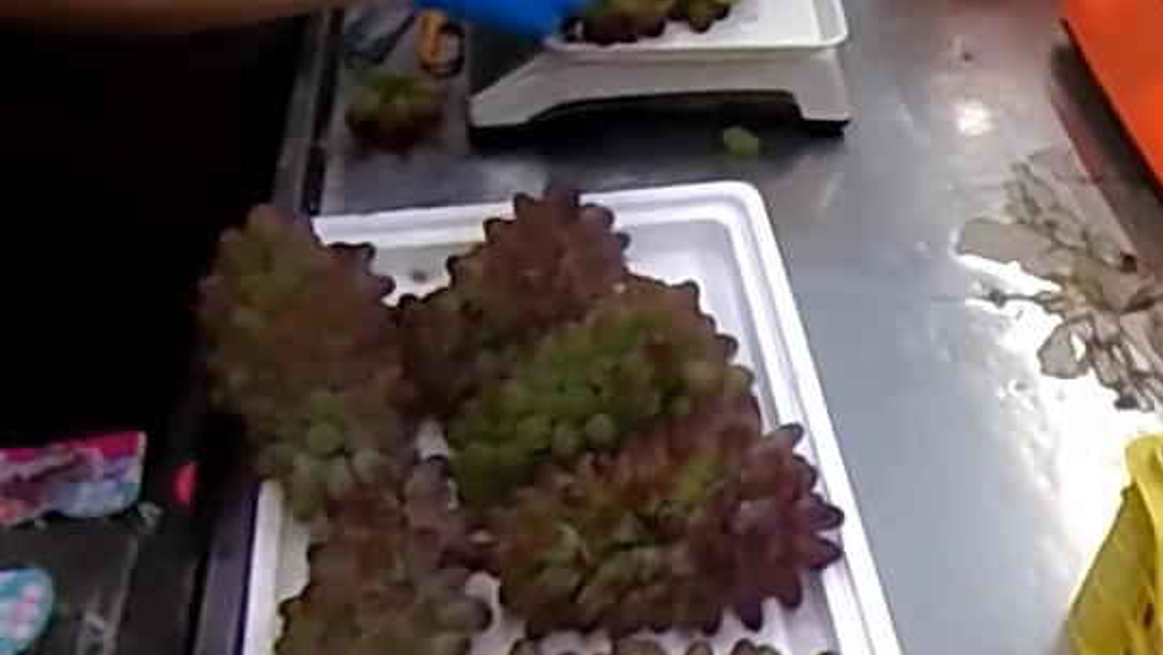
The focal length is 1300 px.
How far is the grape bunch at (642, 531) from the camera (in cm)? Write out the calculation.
Opposite edges: (506, 610), (816, 475)
True span ≈ 16.4 cm
Apparent span = sqrt((816 - 506)^2 + (610 - 475)^2) = 338 px
Distance = focal length * true span / apparent span = 1300 * 16.4 / 338 = 63.1 cm
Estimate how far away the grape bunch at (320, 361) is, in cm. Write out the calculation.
Opposite edges: (254, 208), (327, 513)
True span ≈ 15.9 cm
Apparent span = sqrt((327 - 254)^2 + (513 - 208)^2) = 314 px
Distance = focal length * true span / apparent span = 1300 * 15.9 / 314 = 65.8 cm
